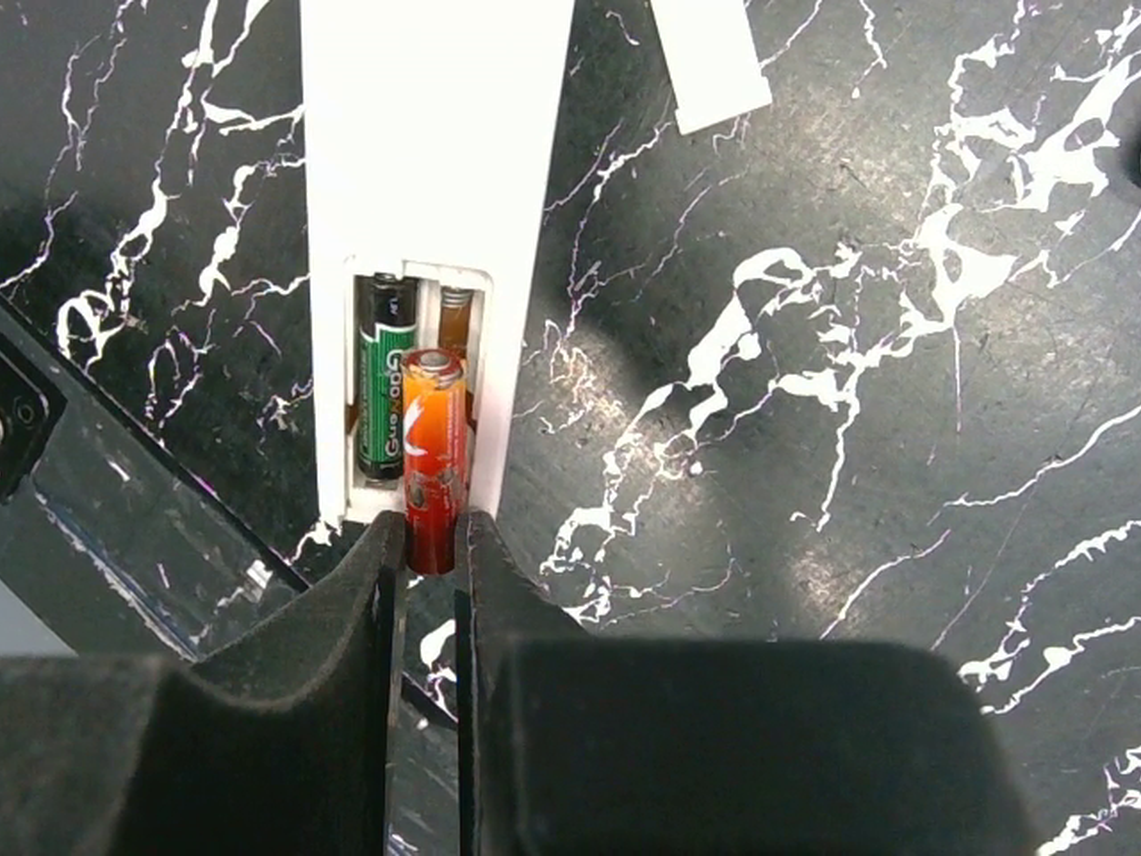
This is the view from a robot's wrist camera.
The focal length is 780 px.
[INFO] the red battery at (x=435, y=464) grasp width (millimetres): 11
